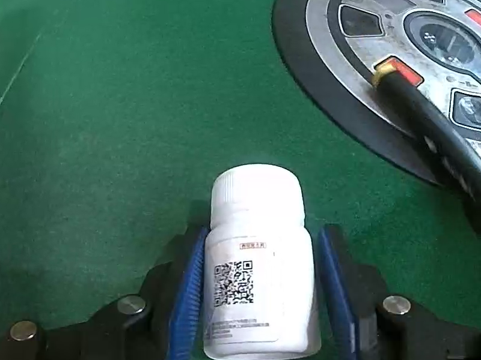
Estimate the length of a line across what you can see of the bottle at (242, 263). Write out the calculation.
Physical size ≈ 3.1 cm
Edge pixels: (204, 266), (313, 259)
Size in pixels = sqrt((313 - 204)^2 + (266 - 259)^2) = 109 px
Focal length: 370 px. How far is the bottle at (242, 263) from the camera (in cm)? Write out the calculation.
Depth = focal length * physical size / size in pixels = 370 * 3.1 / 109 = 10.5 cm
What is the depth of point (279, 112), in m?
0.169
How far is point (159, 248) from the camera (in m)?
0.127
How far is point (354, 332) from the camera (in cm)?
7.0
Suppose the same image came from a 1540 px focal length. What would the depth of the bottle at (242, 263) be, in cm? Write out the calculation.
Depth = focal length * physical size / size in pixels = 1540 * 3.1 / 109 = 43.8 cm
